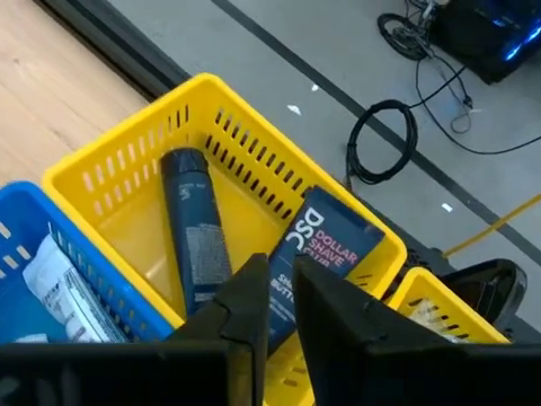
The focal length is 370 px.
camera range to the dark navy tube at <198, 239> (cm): 19
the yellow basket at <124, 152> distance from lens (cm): 18
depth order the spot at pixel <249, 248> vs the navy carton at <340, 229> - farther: spot at pixel <249, 248>
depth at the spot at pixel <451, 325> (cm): 20
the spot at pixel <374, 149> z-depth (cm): 144
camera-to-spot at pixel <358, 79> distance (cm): 164
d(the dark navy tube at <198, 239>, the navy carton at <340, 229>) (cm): 8
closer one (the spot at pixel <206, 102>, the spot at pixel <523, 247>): spot at pixel <206, 102>
